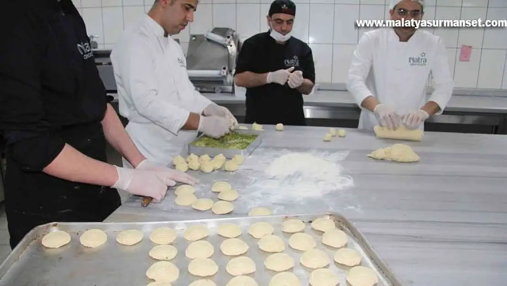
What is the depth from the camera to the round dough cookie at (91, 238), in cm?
104.2
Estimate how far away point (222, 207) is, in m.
1.305
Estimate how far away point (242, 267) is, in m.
0.966
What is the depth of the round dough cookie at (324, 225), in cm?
112.0
